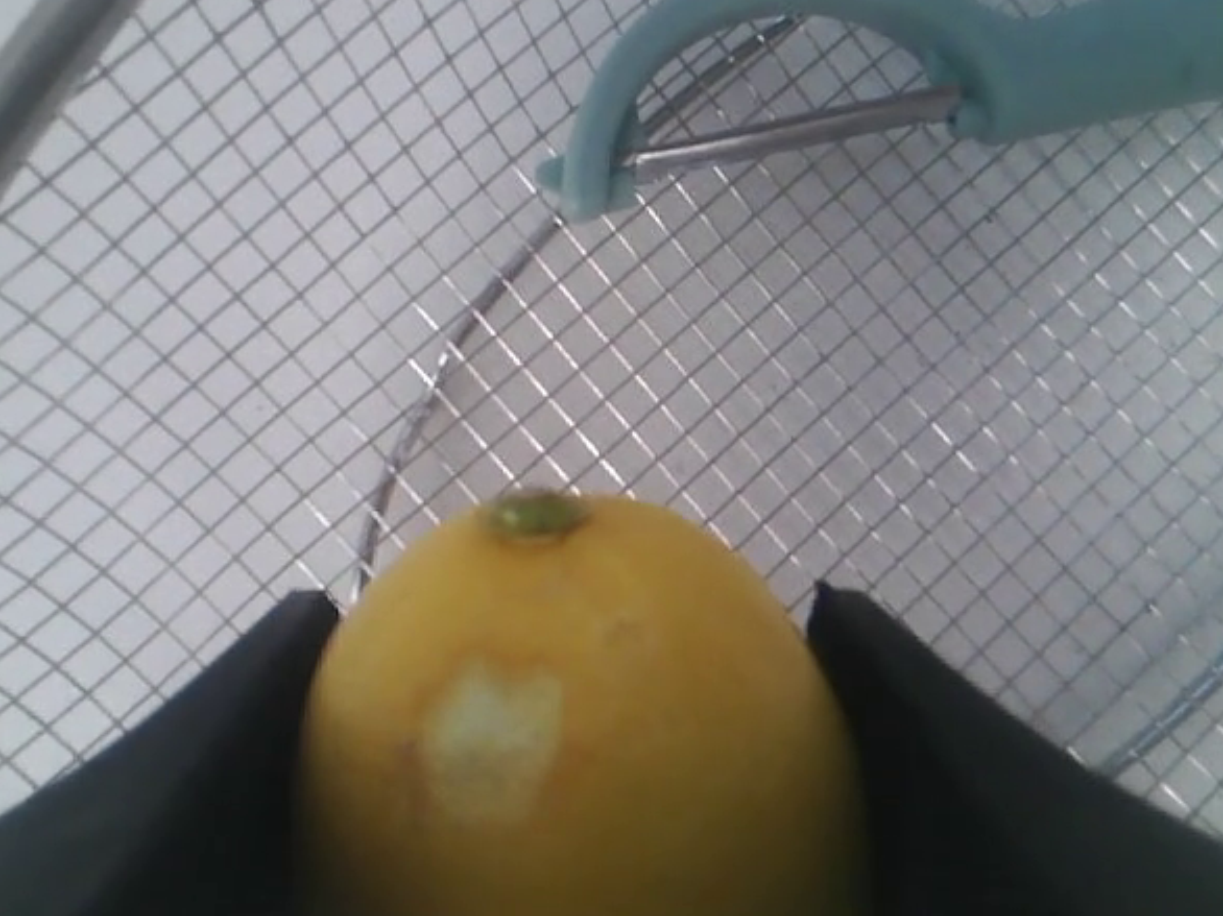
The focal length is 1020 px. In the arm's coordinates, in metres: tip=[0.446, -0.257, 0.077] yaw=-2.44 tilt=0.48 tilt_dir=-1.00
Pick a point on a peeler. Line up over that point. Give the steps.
Peeler: at (1138, 51)
Where the gripper would land: (577, 663)
Gap right in the image ≈ 0.086 m
Gap up in the image ≈ 0.087 m
Image right, in the arm's axes = (cos(yaw), sin(yaw)) = (cos(-2.44), sin(-2.44)) = (-0.764, -0.645)
Image up, in the arm's axes = (-sin(yaw), cos(yaw)) = (0.645, -0.764)
Move = gap right · image right + gap up · image up = 0.086 · (-0.764, -0.645) + 0.087 · (0.645, -0.764) = (-0.010, -0.122) m
Target = tip + move = (0.446, -0.257) + (-0.010, -0.122) = (0.436, -0.379) m
Length of the move = √((-0.010)² + (-0.122)²) = 0.122 m
Lined up already (within 0.02 m)? 0.122 ≥ 0.02, so no
